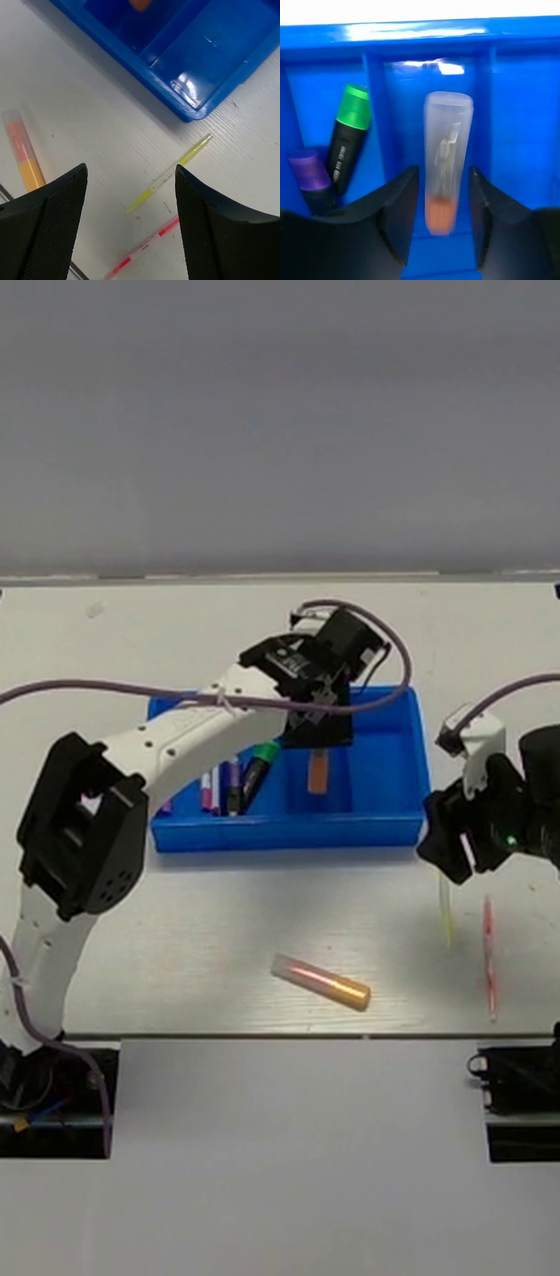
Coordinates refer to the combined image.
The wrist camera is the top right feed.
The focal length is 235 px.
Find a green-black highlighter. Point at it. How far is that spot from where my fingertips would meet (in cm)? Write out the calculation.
Where the fingertips would meet: pixel (442, 171), depth ≈ 14.9 cm
Green-black highlighter: pixel (348, 140), depth ≈ 20.1 cm
Ahead = object depth − fingertip depth = 20.1 − 14.9 = 5.2 cm
Right of the fingertips ≈ -8.3 cm
Down from the fingertips ≈ -2.1 cm
Straight-line distance = √(ahead² + right² + down²) = √(5.2² + (-8.3)² + (-2.1)²) = 10.0 cm
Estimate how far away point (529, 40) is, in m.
0.142
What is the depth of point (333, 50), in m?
0.136
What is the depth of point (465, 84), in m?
0.210
